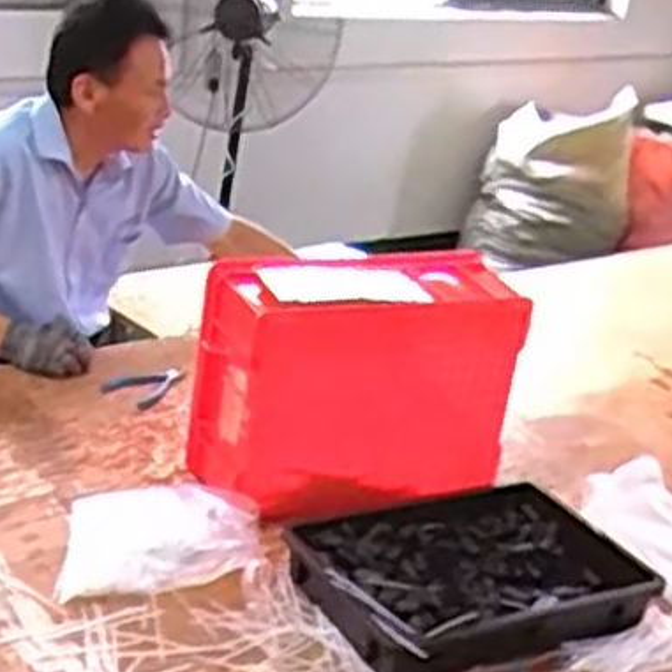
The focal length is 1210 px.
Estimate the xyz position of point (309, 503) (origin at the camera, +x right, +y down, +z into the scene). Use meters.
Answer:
(-0.034, 0.208, 1.527)

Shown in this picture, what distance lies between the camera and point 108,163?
1.90 meters

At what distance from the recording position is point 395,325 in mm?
1491

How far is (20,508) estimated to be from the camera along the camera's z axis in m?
1.45

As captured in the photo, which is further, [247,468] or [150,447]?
[150,447]

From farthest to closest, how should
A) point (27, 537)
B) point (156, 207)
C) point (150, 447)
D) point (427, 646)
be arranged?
point (156, 207) → point (150, 447) → point (27, 537) → point (427, 646)

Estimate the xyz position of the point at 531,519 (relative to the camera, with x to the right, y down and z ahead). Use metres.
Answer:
(0.237, 0.223, 1.521)

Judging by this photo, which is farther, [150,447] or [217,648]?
[150,447]

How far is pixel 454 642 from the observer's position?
1.25 meters

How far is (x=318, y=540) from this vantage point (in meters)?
1.40

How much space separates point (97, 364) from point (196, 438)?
1.348 ft

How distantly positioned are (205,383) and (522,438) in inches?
22.33

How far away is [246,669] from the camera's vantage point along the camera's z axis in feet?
4.08

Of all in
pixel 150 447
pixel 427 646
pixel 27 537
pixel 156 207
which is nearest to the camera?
pixel 427 646

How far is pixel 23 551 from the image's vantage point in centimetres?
137.8

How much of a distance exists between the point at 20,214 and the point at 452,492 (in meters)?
0.76

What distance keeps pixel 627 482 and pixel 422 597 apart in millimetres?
313

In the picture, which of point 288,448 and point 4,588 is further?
point 288,448

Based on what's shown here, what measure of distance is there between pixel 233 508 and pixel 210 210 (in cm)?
89.9

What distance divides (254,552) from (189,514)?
0.319 ft

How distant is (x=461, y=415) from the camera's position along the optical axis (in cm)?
156.7

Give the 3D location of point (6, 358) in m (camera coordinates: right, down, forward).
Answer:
(-0.495, 0.035, 1.793)

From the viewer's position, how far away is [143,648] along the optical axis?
124.2cm
